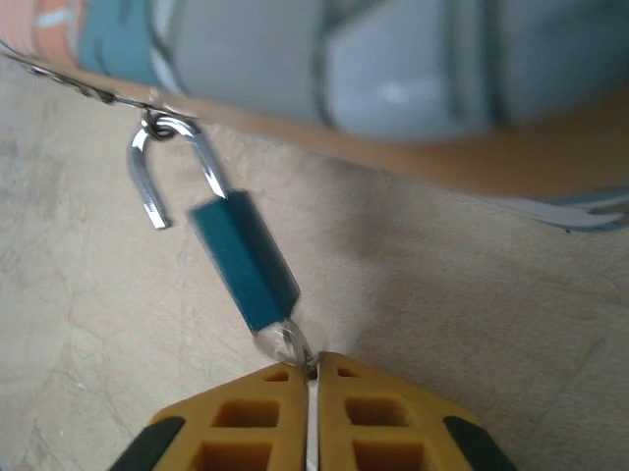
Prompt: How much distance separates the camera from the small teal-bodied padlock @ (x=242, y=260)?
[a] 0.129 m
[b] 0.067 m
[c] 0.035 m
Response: [b]

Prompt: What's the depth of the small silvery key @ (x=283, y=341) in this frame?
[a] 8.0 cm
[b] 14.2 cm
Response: [a]

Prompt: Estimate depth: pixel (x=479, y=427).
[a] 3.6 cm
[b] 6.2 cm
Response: [b]

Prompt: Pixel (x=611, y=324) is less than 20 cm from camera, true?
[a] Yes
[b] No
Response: [a]

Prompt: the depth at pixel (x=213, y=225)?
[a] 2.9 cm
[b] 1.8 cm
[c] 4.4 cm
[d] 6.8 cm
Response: [d]

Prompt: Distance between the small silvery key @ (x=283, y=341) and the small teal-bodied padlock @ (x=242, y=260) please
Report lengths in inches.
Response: 0.9 in.

